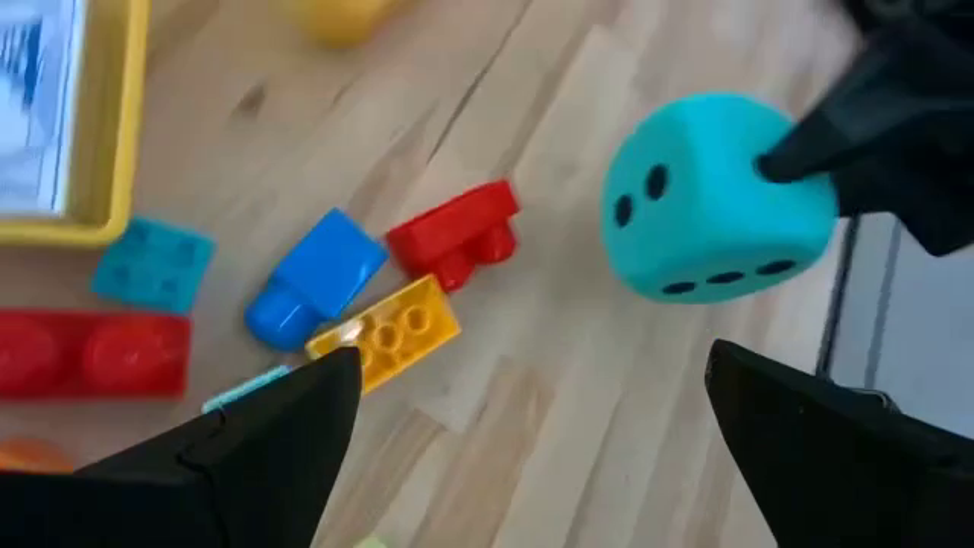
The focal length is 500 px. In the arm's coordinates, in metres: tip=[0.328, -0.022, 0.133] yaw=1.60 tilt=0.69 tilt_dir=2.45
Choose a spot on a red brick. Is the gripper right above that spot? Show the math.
Red brick: pixel (458, 236)
Where the gripper would land: (379, 359)
Gap right in the picture ~ 0.035 m
Gap up in the picture ~ 0.058 m
Picture right, in the arm's axes = (cos(yaw), sin(yaw)) = (cos(1.60), sin(1.60)) = (-0.029, 1.000)
Picture up, in the arm's axes = (-sin(yaw), cos(yaw)) = (-1.000, -0.029)
Move = gap right * picture right + gap up * picture up = 0.035 * (-0.029, 1.000) + 0.058 * (-1.000, -0.029) = (-0.059, 0.033) m
Target = tip + move = (0.328, -0.022) + (-0.059, 0.033) = (0.269, 0.011) m
Length of the move = sqrt((-0.059)**2 + 0.033**2) = 0.068 m
Lined up (within 0.02 m)? 0.068 >= 0.02, so no
